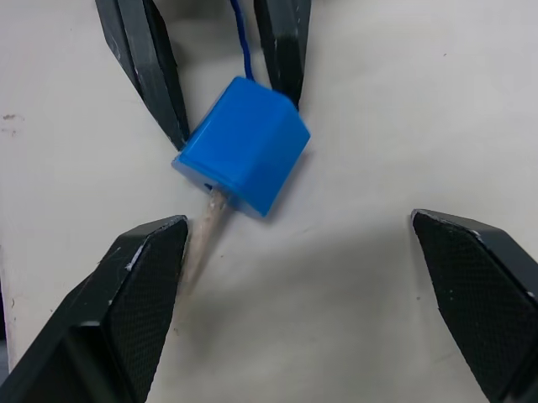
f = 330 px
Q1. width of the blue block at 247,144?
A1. 2.9 cm

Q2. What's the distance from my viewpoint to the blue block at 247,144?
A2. 9.0 cm

